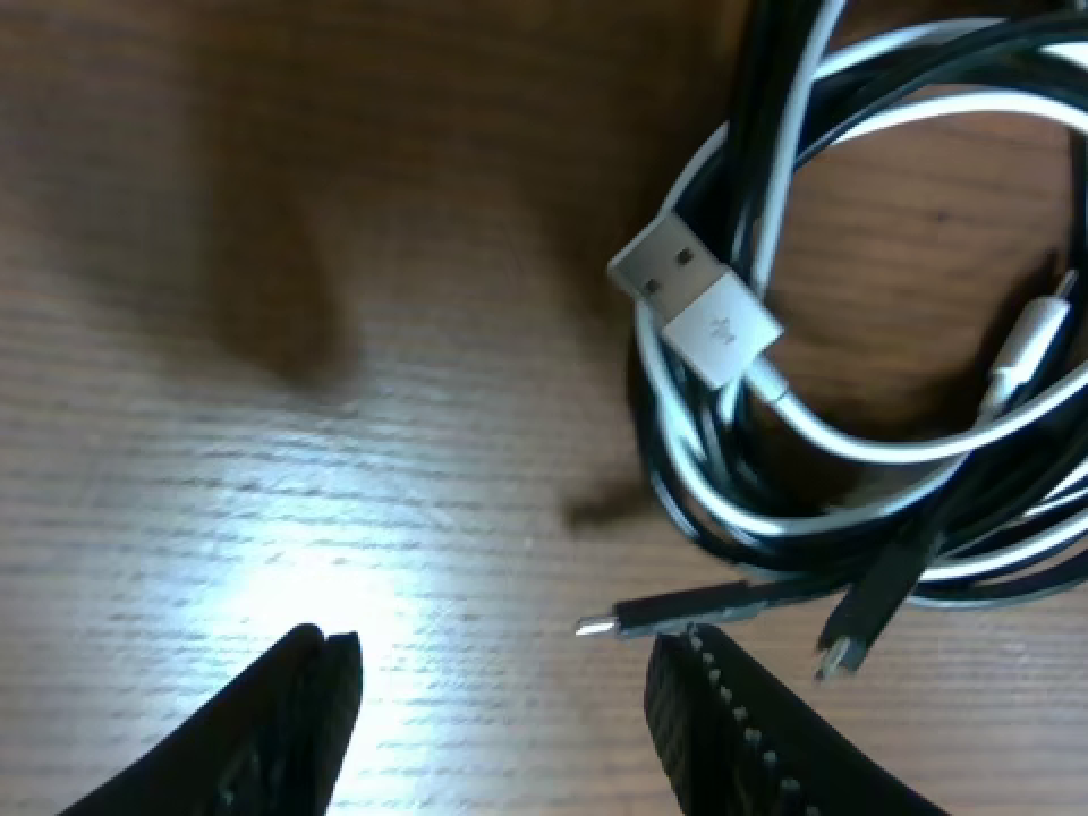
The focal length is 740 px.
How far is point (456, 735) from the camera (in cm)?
15.6
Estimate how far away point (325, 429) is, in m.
0.127
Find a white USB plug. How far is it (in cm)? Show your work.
Position in the image: (717, 325)
Edge pixels: (632, 240), (754, 362)
Apparent size = sqrt((754 - 632)^2 + (362 - 240)^2) = 173 px
True size ≈ 2.6 cm
Distance = focal length * true size / apparent size = 740 * 2.6 / 173 = 11.1 cm
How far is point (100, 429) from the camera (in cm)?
11.9
